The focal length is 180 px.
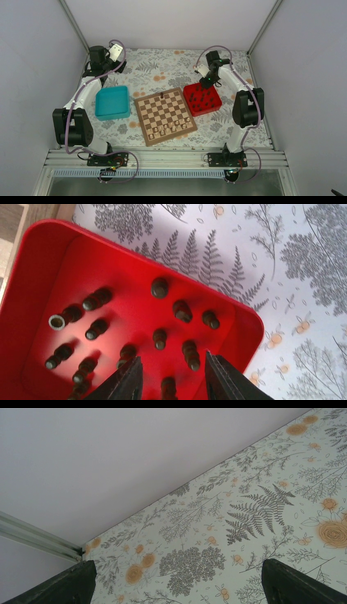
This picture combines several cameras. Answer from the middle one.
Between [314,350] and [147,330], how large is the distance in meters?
0.202

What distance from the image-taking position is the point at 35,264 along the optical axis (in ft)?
0.428

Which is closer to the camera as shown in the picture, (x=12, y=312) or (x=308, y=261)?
(x=12, y=312)

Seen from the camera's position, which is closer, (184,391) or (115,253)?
(115,253)

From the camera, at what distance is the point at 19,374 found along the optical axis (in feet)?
0.592

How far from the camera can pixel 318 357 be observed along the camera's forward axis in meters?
0.213

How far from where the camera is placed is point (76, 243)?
0.163 m

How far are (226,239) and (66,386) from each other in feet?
0.765

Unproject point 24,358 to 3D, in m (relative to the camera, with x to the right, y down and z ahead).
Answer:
(-0.152, 0.055, 0.176)

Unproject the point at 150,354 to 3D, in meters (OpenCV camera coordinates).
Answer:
(-0.026, 0.056, 0.193)

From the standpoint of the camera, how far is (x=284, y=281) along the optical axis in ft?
0.625

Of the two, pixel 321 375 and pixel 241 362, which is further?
pixel 321 375

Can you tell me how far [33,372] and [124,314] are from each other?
0.389ft

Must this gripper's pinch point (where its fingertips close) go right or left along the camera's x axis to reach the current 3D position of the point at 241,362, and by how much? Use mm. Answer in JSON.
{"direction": "right", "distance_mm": 55}

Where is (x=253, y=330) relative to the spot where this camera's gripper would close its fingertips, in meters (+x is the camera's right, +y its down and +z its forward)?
(0.065, -0.011, 0.054)

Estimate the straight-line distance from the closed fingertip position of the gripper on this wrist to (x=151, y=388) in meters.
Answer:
0.127

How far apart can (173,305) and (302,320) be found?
15.2 cm

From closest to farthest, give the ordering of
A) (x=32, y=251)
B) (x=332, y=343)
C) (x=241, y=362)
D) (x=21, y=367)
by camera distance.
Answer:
(x=32, y=251)
(x=241, y=362)
(x=21, y=367)
(x=332, y=343)

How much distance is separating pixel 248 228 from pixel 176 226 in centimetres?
7.3

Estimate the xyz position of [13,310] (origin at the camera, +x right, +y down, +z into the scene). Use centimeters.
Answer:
(-11.8, 0.5, 12.7)

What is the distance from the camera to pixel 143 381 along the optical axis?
7.83 inches

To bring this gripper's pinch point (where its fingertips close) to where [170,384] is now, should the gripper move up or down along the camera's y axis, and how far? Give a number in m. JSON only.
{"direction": "down", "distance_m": 0.056}

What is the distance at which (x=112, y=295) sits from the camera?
176 millimetres

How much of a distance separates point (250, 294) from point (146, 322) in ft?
0.382

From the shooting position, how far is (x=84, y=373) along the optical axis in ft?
0.570

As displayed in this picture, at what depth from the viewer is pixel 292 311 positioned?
199 mm

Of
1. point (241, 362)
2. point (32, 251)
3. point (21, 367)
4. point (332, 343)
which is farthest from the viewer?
point (332, 343)
